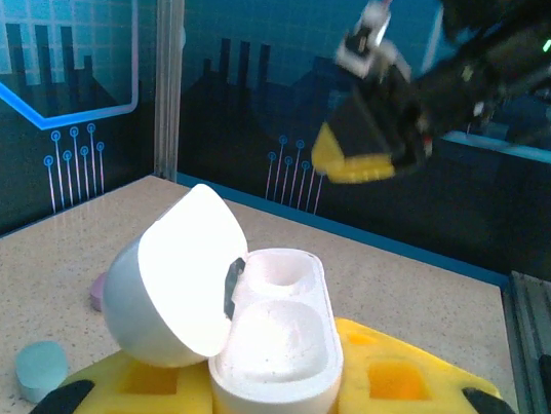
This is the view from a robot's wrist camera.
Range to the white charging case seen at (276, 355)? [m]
0.063 metres
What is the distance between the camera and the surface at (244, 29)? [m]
0.743 metres
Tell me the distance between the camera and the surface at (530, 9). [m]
0.287 metres
